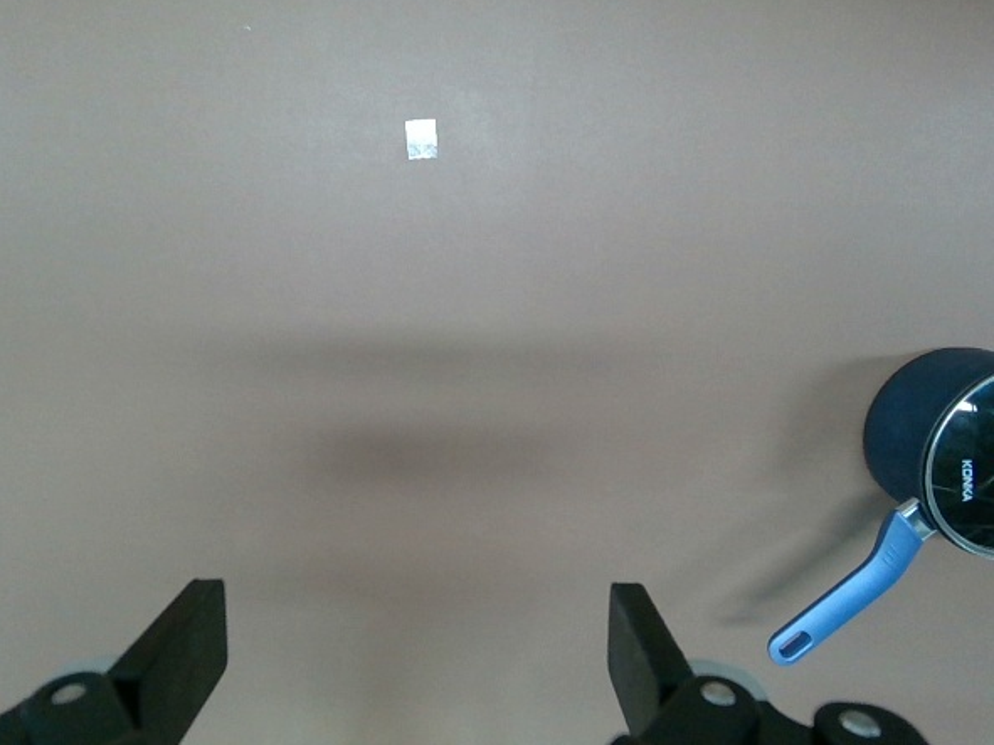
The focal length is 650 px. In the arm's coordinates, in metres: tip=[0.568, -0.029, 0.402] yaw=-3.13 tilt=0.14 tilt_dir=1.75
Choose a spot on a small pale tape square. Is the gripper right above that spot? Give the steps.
Small pale tape square: at (419, 138)
Spot straight below the gripper: (437, 312)
Gap right in the image ≈ -0.011 m
Gap up in the image ≈ 0.146 m
Image right, in the arm's axes = (cos(yaw), sin(yaw)) = (cos(-3.13), sin(-3.13)) = (-1.000, -0.012)
Image up, in the arm's axes = (-sin(yaw), cos(yaw)) = (0.012, -1.000)
Move = gap right * image right + gap up * image up = -0.011 * (-1.000, -0.012) + 0.146 * (0.012, -1.000) = (0.013, -0.146) m
New position = tip + move = (0.568, -0.029) + (0.013, -0.146) = (0.581, -0.175) m
Length of the move = sqrt(0.013^2 + (-0.146)^2) = 0.147 m
Lined up (within 0.02 m)? 0.147 >= 0.02, so no
